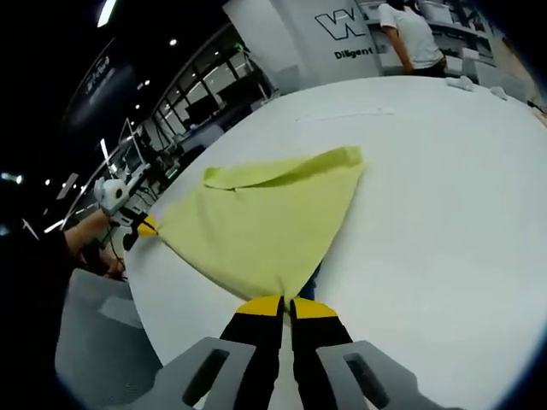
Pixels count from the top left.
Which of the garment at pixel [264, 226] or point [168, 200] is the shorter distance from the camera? Pretty sure it's the garment at pixel [264, 226].
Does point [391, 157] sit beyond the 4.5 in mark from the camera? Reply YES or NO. YES
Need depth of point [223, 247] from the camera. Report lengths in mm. The camera is 203 mm from point [223, 247].
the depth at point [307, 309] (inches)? About 3.5 in from the camera.
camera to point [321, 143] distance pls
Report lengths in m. I'd say 0.307 m.
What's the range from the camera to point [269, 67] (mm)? 1835 mm.
